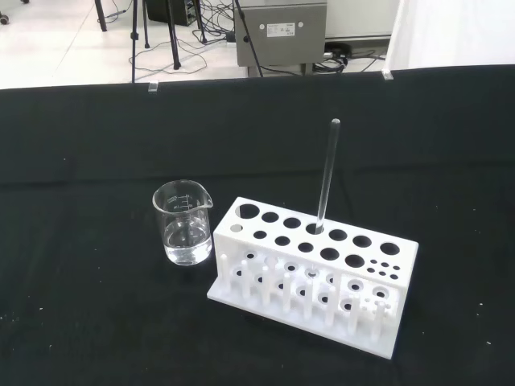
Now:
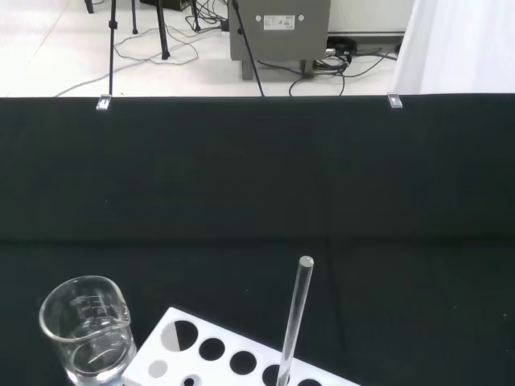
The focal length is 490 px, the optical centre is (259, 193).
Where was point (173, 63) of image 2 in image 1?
[184, 72]
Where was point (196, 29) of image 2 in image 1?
[203, 41]
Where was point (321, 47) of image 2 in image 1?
[319, 50]
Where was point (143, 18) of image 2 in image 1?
[153, 33]
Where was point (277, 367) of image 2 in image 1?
[314, 224]
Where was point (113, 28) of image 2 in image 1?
[134, 39]
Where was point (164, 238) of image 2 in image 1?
[217, 174]
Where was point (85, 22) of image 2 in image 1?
[99, 40]
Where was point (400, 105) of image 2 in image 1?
[391, 78]
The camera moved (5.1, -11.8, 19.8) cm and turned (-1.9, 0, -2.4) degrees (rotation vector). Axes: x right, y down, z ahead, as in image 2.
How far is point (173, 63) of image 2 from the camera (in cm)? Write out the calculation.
Same point in image 1: (184, 72)
Lens distortion: small
Corrected for the turn = (184, 72) rotated by (1.9, 0, 2.4) degrees = (189, 52)
Shift in x = 189 - 173 = 16 px
Pixels from centre = 189 - 259 = -70 px
Depth = (focal length * move right - pixels from centre * move ahead) / shift = (490 * 5.1 - (-70) * 19.8) / 16 = (2499 - (-1386)) / 16 = 3885 / 16 = 242.8 cm
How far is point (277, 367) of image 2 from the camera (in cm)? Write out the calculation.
Same point in image 1: (314, 224)
Lens distortion: small
Corrected for the turn = (314, 224) rotated by (1.9, 0, 2.4) degrees = (313, 210)
Shift in y = 210 - 367 = -157 px
Pixels from centre = 210 - 193 = 17 px
Depth = (focal length * move down - pixels from centre * move ahead) / shift = (490 * (-11.8) - 17 * 19.8) / (-157) = (-5782 - 336.6) / (-157) = -6118.6 / (-157) = 39.0 cm
